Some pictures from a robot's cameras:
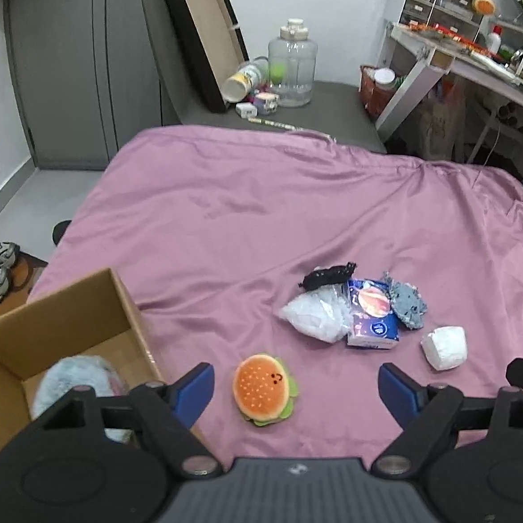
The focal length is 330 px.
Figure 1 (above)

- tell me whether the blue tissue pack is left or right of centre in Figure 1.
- Right.
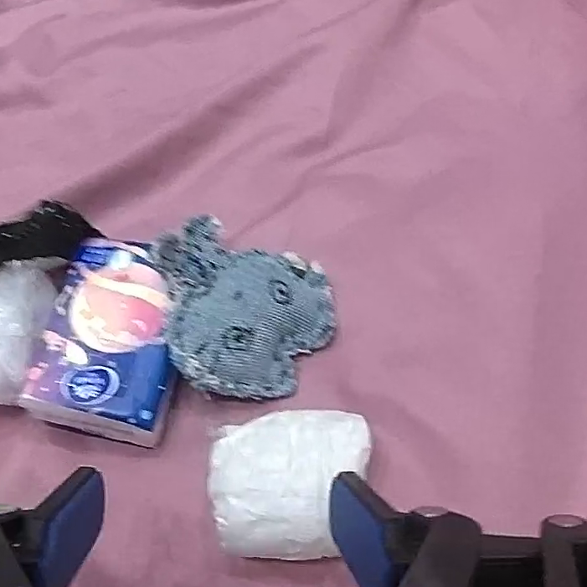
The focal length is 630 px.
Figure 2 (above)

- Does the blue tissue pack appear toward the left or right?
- Left.
